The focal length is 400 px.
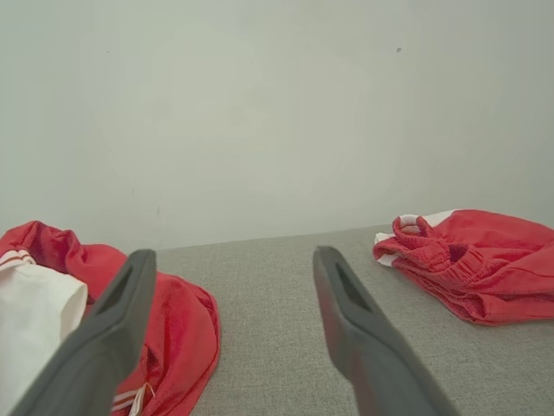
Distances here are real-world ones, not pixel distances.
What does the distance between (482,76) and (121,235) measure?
0.606 meters

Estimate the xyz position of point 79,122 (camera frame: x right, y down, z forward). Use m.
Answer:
(-0.294, -0.127, 0.583)

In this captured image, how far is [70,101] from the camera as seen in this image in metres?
0.574

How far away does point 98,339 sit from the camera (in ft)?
0.248

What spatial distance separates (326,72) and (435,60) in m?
0.156

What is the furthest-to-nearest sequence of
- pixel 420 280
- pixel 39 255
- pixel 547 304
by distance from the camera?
pixel 420 280, pixel 547 304, pixel 39 255

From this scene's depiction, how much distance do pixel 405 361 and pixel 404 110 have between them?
595 millimetres

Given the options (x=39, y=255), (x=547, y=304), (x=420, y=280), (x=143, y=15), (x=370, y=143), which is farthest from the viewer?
(x=370, y=143)

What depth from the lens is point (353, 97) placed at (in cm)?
60.8

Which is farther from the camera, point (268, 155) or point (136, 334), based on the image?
point (268, 155)

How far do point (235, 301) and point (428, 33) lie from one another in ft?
1.567

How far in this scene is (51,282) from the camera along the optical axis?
194 millimetres

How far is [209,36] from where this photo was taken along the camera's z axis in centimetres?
56.8

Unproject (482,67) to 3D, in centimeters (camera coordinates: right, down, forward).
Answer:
(29.6, -20.1, 60.9)

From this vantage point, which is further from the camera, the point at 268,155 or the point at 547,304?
the point at 268,155

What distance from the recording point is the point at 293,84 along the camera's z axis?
0.596 m

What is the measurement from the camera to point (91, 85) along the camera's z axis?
0.571m

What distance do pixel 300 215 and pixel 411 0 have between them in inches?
13.25

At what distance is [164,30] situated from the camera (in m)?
0.560

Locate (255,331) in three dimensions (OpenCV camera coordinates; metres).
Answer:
(-0.017, 0.098, 0.304)

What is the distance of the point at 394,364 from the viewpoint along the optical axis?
0.074 metres

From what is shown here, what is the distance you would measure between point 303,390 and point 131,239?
1.565 feet

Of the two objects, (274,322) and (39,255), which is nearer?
(39,255)
